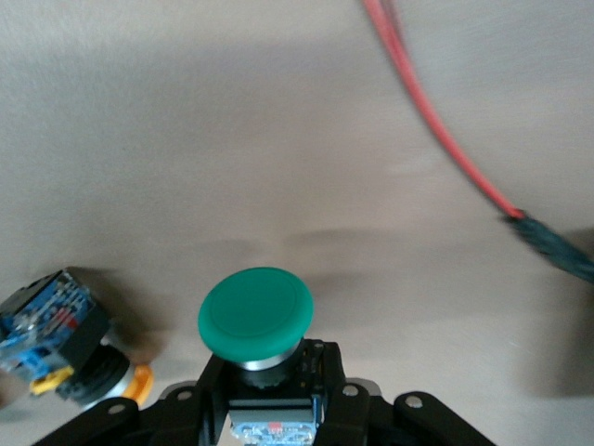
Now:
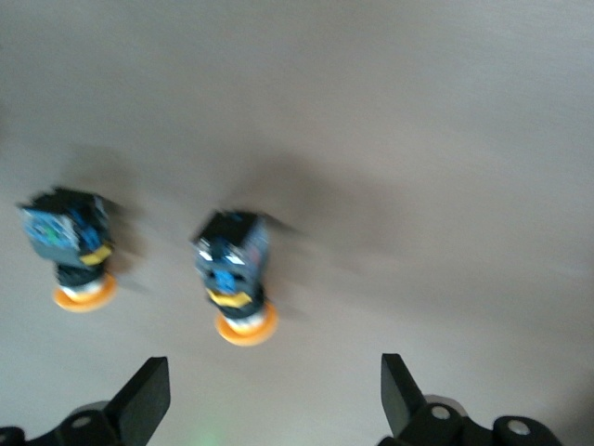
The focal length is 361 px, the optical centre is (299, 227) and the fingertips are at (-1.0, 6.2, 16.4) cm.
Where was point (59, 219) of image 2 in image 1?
out of view
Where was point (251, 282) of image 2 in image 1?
[57, 352]
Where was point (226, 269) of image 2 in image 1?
[28, 349]
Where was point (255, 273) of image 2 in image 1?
[65, 338]
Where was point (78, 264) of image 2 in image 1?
out of view
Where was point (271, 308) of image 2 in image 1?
[148, 368]
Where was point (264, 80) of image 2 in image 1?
out of view
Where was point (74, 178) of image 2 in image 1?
out of view
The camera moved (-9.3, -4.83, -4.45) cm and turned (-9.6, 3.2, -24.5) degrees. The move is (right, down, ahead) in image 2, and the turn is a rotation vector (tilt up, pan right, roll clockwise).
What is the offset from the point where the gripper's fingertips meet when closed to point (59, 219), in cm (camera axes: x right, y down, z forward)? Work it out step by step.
Match in image 1: out of view, so can't triangulate
Depth by eye ≈ 21.0 cm
Right of the camera ≈ -14.1 cm
Down from the camera ≈ -0.4 cm
From the fingertips = (right, down, depth) − fingertips = (-14.1, -0.4, 21.0) − (-1.0, 6.2, 16.4) = (-13.1, -6.6, 4.6) cm
If I closed now, would that point be between the fingertips? no
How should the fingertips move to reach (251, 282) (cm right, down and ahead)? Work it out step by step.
Match in image 1: (57, 352)
Lens distortion: small
With the camera's turn undone = (57, 352) rotated by (9.6, -3.2, 24.5) degrees = (14, 177)
Parallax in x = 14 − 251 = -237 px
Pixels from centre = 14 − 299 = -285 px
Depth = (focal length × move right − pixels from centre × move ahead) / parallax = (361 × (-9.3) − (-285) × (-4.45)) / (-237) = (-3357.3 − 1268.25) / (-237) = -4625.55 / (-237) = 19.5 cm
Right of the camera = (x − centre x) × depth / focal length = (251 − 299) × 19.5 / 361 = -2.6 cm
Down from the camera = (y − centre y) × depth / focal length = (282 − 227) × 19.5 / 361 = 3.0 cm
From the fingertips = (right, down, depth) − fingertips = (-2.6, 3.0, 19.5) − (-1.0, 6.2, 16.4) = (-1.6, -3.2, 3.1) cm
If I closed now, would that point be between the fingertips? no
